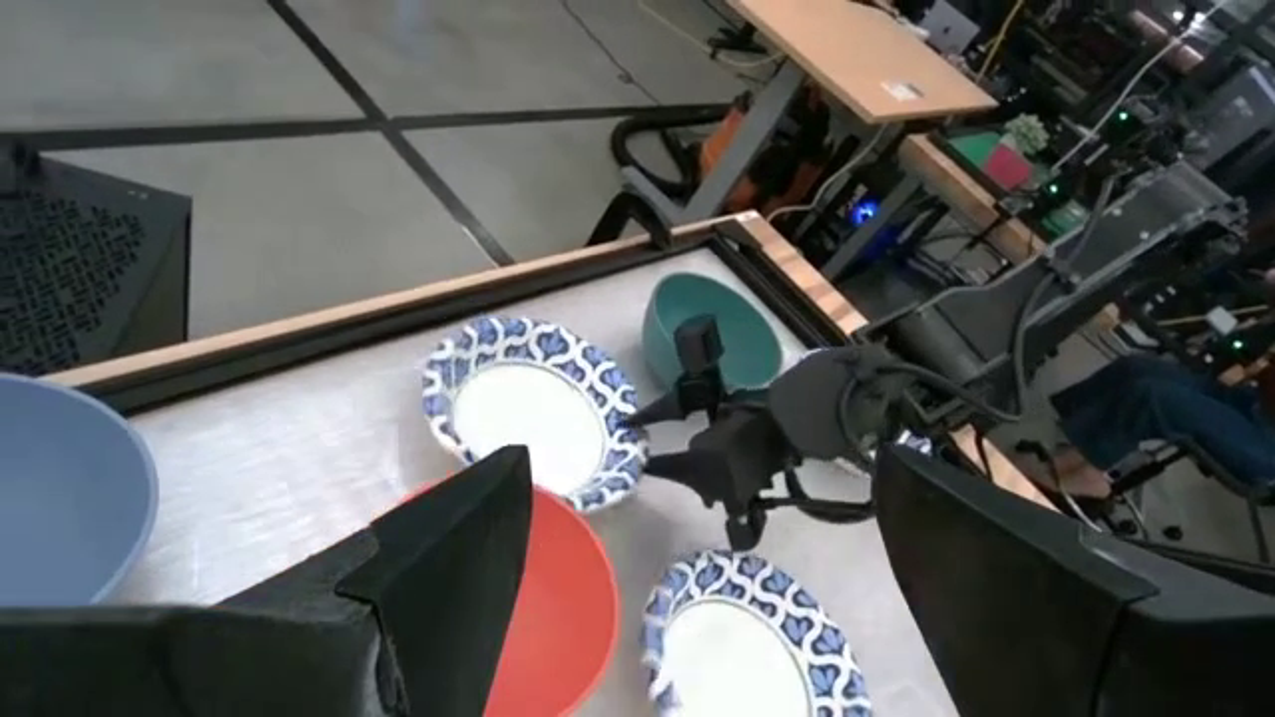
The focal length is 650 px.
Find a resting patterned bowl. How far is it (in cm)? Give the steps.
Location: (524, 387)
Endpoints: (426, 359), (645, 450)
Size in the image = √((645 - 426)² + (450 - 359)²) = 237 px
True size ≈ 20.0 cm
Depth = focal length × true size / size in the image = 650 × 20.0 / 237 = 54.9 cm
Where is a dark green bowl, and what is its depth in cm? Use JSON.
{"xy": [688, 297], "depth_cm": 72.4}
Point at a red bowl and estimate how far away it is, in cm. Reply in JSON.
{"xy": [564, 626], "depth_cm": 41.3}
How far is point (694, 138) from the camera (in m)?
3.299
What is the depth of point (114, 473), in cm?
33.0
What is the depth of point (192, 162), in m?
1.629
